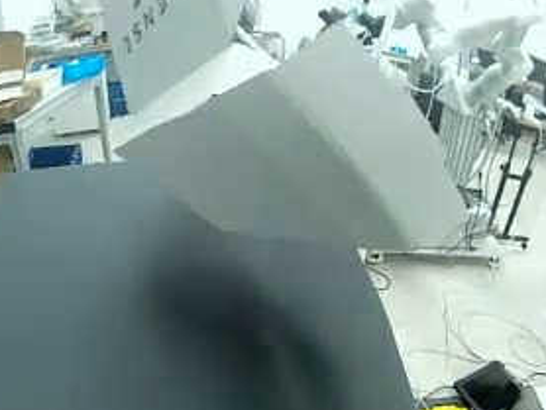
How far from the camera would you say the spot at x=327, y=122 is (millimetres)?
It's about 192mm away.
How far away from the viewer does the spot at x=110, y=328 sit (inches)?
I'd say 15.0in.
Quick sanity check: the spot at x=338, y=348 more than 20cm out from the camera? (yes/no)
yes
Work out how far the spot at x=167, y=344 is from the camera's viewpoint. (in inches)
Close to 14.6in.
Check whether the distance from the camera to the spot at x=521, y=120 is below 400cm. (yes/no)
yes
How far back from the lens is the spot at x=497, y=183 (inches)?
Roughly 90.8in from the viewpoint.
